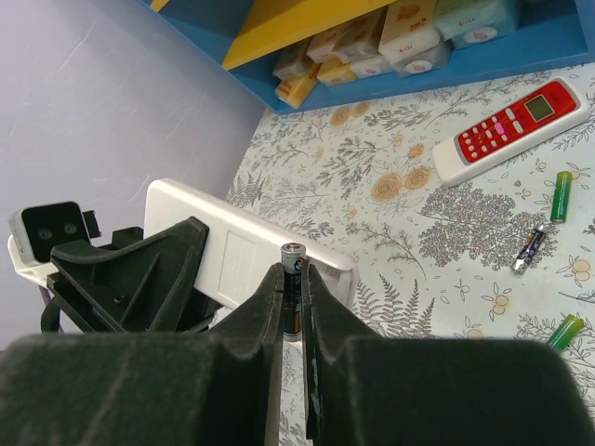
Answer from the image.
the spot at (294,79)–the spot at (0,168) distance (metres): 0.470
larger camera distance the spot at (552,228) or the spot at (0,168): spot at (0,168)
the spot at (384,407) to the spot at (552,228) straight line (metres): 0.331
